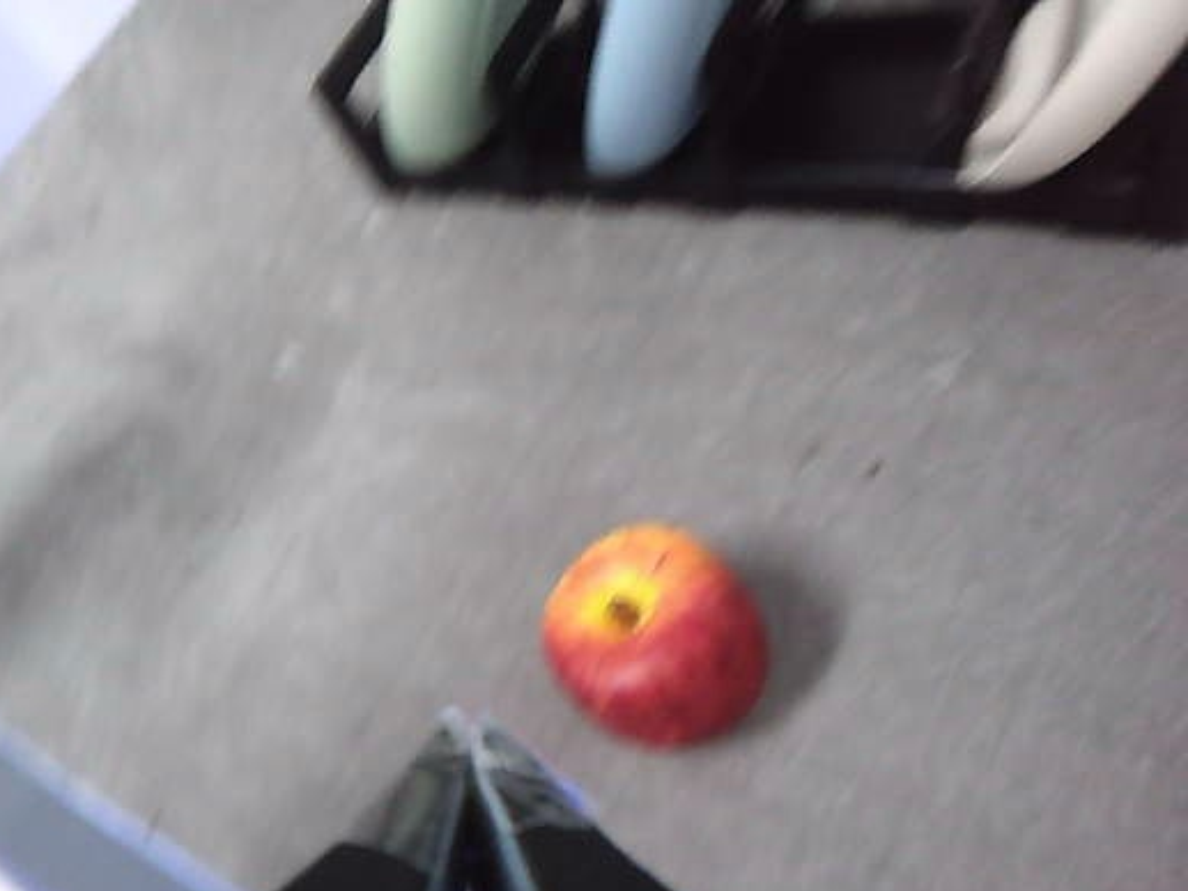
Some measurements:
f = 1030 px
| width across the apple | 75mm. |
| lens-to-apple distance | 322mm. |
